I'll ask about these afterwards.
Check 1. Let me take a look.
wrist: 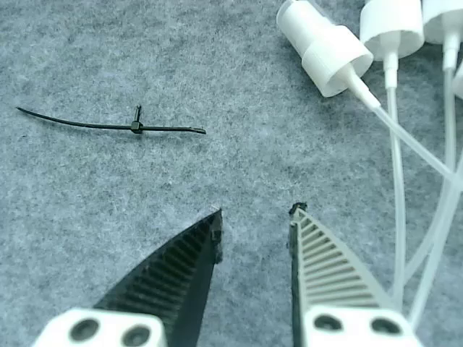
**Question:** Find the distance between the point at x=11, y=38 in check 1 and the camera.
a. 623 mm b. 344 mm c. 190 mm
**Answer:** c.

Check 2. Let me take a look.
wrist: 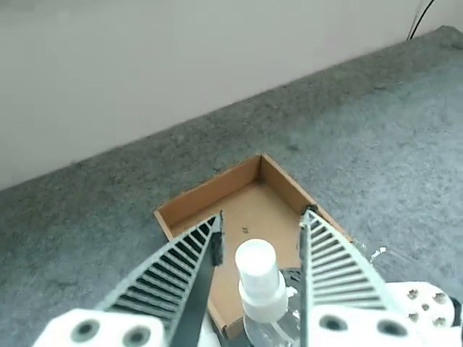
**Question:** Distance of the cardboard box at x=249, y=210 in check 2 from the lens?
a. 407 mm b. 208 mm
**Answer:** a.

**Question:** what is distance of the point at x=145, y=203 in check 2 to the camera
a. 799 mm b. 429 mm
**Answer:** b.

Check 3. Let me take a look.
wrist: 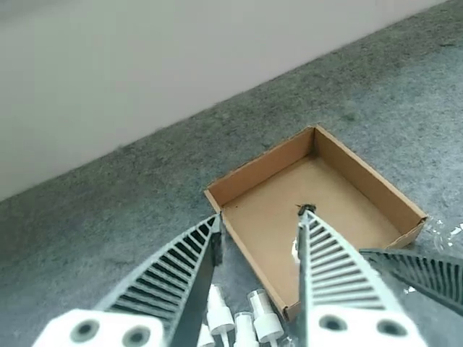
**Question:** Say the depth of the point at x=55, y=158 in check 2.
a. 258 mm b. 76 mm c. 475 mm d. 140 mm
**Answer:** c.

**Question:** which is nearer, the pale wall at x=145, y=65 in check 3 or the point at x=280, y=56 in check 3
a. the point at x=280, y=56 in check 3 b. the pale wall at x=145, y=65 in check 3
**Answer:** b.

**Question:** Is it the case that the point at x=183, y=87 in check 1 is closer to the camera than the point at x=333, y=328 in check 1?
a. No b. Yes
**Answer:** a.

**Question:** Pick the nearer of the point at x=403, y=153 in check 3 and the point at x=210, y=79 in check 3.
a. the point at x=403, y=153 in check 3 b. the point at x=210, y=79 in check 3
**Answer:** a.

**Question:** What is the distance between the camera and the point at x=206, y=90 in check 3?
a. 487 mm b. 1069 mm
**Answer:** a.

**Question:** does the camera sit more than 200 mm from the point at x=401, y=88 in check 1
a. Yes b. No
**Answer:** b.

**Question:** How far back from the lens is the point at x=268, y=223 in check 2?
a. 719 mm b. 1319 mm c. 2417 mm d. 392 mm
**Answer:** d.

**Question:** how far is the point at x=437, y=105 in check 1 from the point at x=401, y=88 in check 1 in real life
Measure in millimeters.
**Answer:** 15 mm

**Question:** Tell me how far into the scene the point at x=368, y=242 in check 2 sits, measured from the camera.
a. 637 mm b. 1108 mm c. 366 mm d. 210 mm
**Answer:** c.

